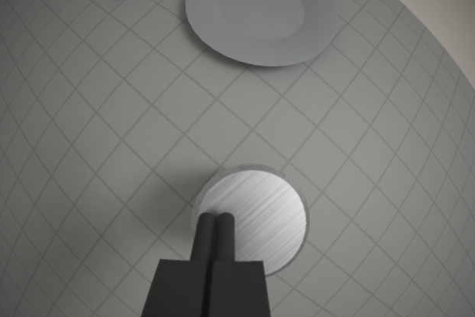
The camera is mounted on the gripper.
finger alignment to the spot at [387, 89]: right: 211mm; up: 71mm
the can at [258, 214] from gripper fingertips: 25mm
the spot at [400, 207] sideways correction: right: 221mm
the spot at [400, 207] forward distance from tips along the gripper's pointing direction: 105mm
